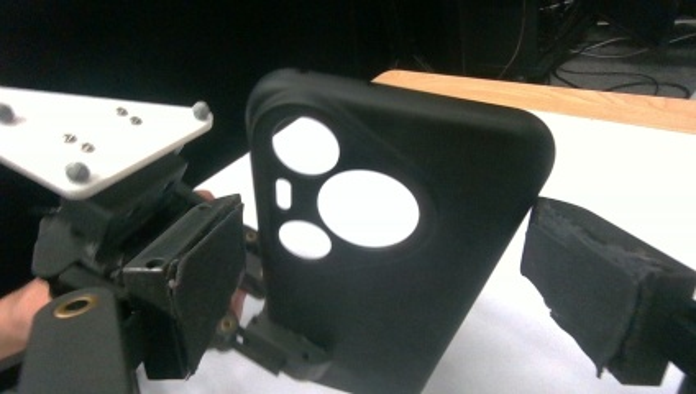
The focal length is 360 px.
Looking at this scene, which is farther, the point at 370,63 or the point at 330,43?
the point at 370,63

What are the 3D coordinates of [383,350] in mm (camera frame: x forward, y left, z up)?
(147, -15, -64)

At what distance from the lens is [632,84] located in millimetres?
1429

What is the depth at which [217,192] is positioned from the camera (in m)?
0.501

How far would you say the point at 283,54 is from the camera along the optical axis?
3.874 feet

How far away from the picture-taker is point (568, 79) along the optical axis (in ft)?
5.218

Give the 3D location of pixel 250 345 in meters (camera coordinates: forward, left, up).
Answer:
(0.156, 0.042, -0.065)

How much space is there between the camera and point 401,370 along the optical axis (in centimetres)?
15.2

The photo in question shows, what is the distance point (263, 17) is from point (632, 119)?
3.321 feet

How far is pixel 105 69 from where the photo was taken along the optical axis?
797 millimetres

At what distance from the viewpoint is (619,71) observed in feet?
4.971

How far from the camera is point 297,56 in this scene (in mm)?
1232

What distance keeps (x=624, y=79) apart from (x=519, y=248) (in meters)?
1.634

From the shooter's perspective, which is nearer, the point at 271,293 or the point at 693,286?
the point at 693,286

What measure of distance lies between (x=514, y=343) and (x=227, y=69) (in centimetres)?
103.3

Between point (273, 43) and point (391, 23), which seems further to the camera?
point (391, 23)

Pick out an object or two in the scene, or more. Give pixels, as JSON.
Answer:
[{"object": "black phone case", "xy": [386, 247]}]

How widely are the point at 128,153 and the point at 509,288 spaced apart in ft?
0.864
